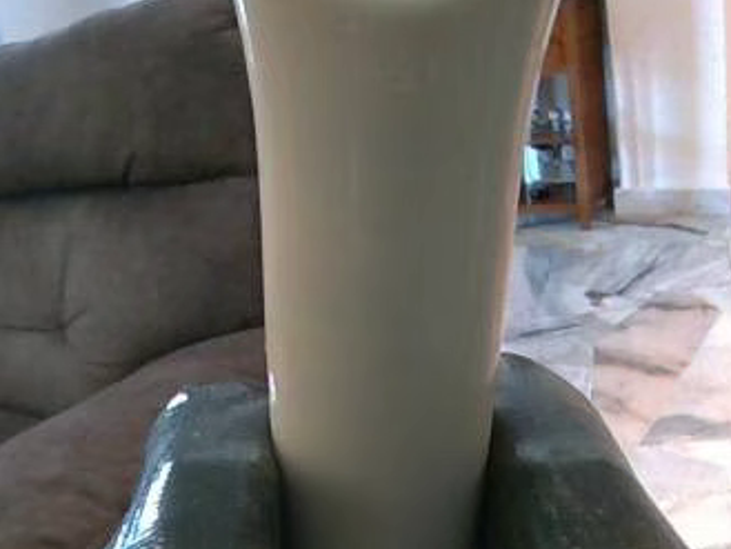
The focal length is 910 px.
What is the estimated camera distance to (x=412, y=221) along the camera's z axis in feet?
0.219

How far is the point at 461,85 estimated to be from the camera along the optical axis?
0.064 metres

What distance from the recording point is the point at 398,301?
0.226 ft

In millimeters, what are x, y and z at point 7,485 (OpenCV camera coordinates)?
(-330, 194, 800)

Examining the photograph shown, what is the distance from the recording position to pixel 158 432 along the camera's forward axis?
0.089 metres

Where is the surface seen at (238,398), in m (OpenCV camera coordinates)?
(-0.013, 0.013, 0.094)

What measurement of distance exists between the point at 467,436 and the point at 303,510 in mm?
16

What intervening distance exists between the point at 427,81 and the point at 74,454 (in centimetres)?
83.4

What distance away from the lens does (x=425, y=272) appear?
0.068 meters

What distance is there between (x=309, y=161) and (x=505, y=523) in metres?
0.034

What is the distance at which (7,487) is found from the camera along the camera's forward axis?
0.798 metres

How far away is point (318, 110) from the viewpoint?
6.5 cm

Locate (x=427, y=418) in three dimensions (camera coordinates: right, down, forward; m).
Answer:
(0.005, 0.012, 0.073)

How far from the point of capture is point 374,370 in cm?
7.1

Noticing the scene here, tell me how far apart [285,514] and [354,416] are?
0.014 metres

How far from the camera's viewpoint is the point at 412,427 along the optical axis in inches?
2.88

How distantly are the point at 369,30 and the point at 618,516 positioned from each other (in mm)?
40

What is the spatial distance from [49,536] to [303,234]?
0.782 metres
